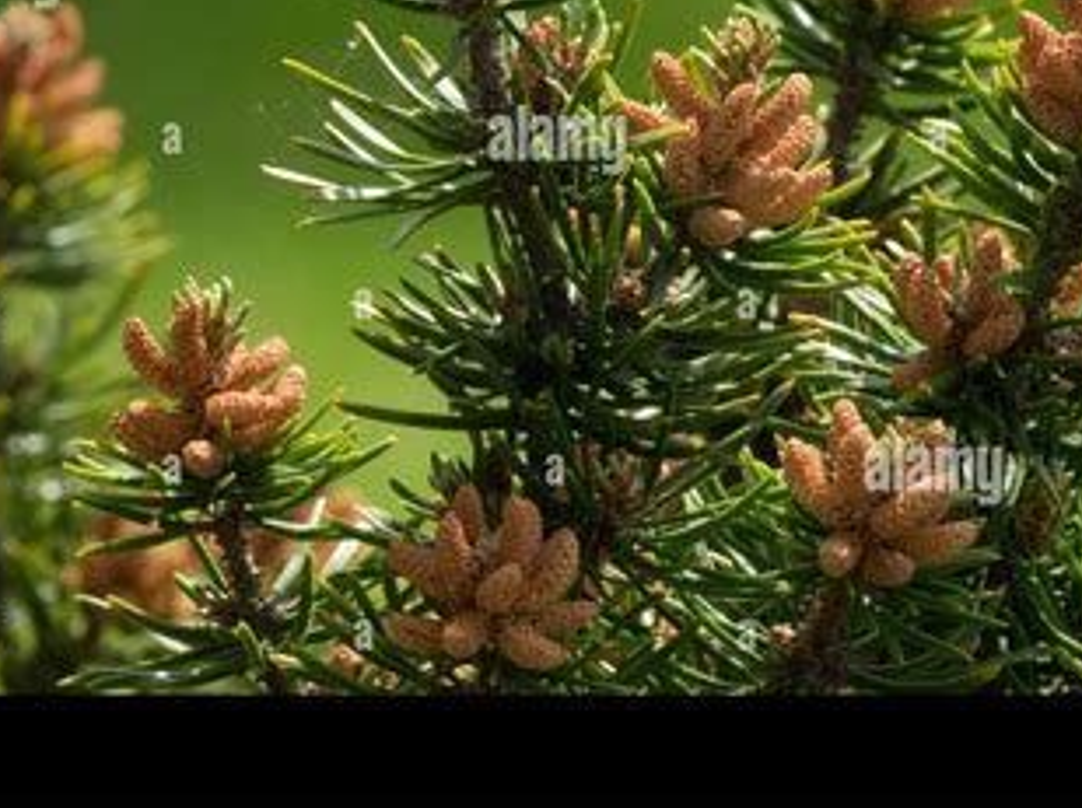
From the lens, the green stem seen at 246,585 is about fifty-four centimetres away.
